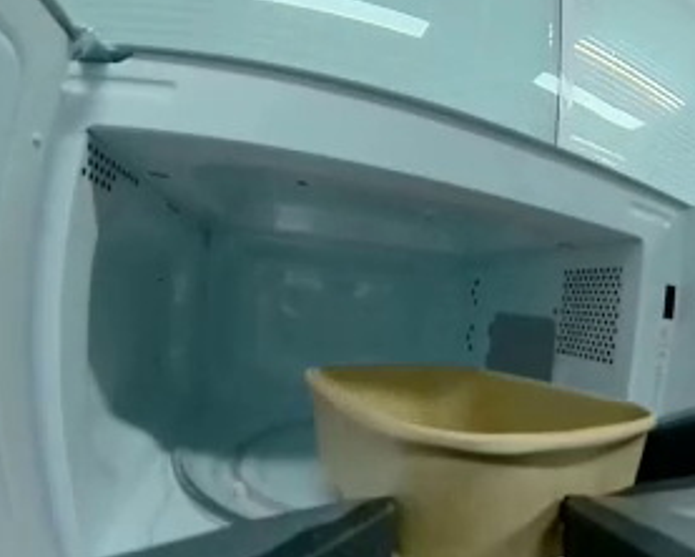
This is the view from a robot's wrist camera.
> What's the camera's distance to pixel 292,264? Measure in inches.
I'd say 16.5 in.
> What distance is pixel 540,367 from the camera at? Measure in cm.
I'd say 26.5 cm.
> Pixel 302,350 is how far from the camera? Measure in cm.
Around 41.9 cm.
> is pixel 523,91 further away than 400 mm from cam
yes
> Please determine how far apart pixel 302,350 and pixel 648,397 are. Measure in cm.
~33.7 cm
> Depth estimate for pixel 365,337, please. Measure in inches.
I'd estimate 16.8 in.
